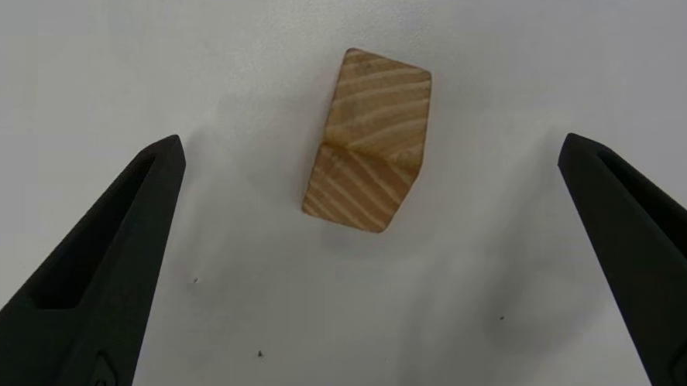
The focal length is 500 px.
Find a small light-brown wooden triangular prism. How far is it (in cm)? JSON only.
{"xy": [371, 151], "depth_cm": 11.8}
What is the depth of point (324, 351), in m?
0.152
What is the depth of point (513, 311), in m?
0.152
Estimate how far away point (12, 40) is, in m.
0.135
